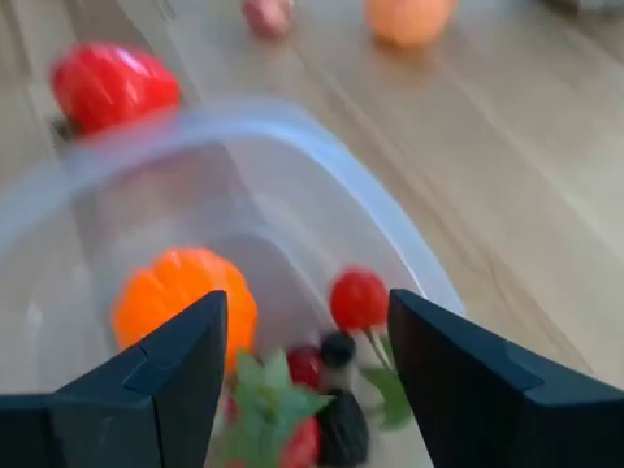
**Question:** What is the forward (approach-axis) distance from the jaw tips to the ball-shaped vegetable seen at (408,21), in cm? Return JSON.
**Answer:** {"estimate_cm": 17.4}

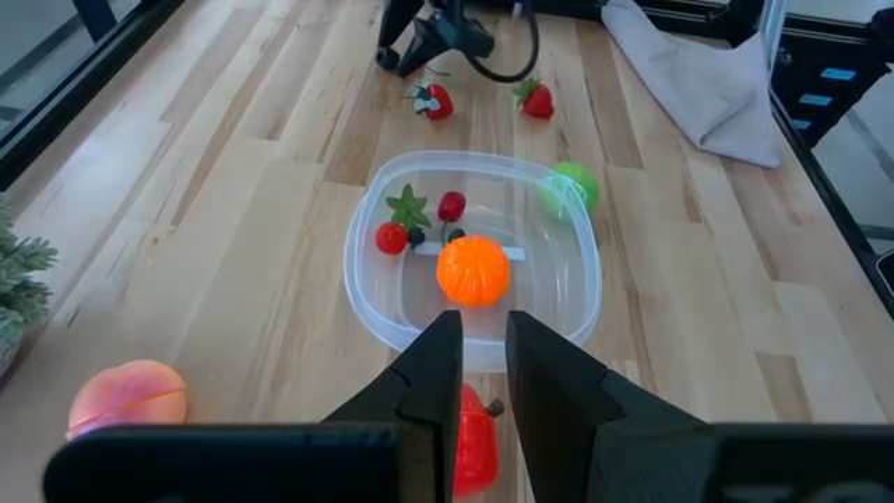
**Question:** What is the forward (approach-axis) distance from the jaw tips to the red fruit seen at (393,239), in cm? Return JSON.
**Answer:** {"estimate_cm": 23.0}

